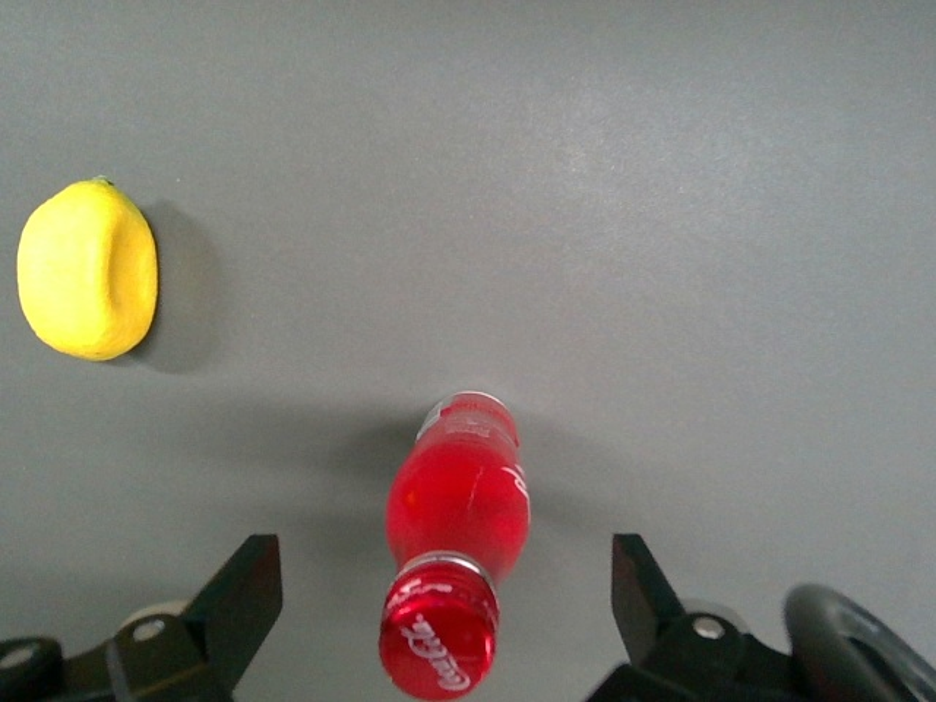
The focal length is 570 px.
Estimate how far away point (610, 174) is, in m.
0.288
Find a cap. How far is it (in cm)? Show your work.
Pixel: (439, 639)
Edges: (382, 624), (496, 632)
Apparent span = √((496 - 382)² + (632 - 624)²) = 114 px
Actual span ≈ 2.4 cm
Depth = focal length · actual span / apparent span = 570 · 2.4 / 114 = 12.0 cm
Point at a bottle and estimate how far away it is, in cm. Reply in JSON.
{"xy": [459, 505], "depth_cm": 16.2}
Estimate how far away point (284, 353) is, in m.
0.298
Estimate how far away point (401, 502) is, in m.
0.171
